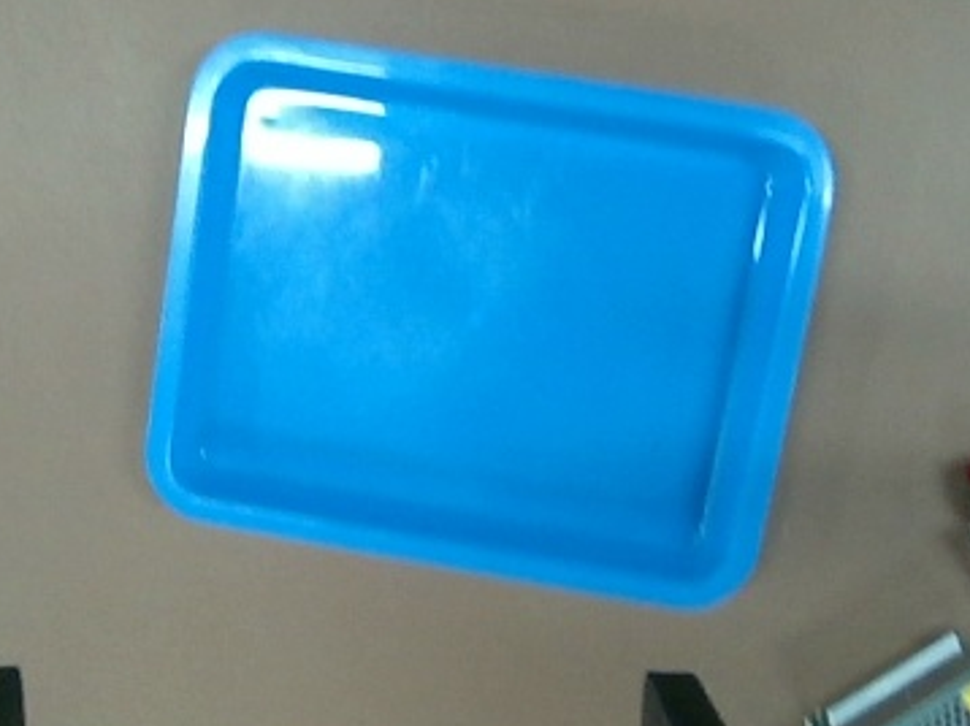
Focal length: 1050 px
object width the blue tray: 335 mm
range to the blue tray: 598 mm
